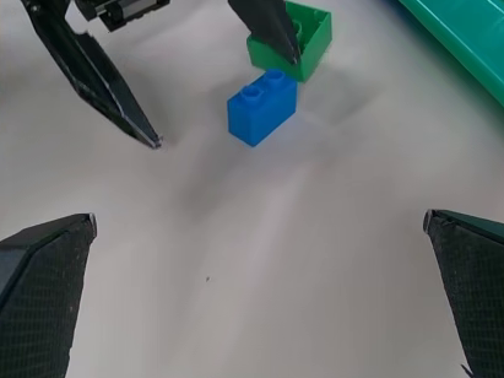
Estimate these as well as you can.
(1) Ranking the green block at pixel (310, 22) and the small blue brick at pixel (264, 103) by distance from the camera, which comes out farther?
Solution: the green block
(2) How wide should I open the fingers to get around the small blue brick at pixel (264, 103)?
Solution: 3.7 centimeters
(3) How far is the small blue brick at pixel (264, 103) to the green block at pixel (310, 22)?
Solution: 6.9 centimeters
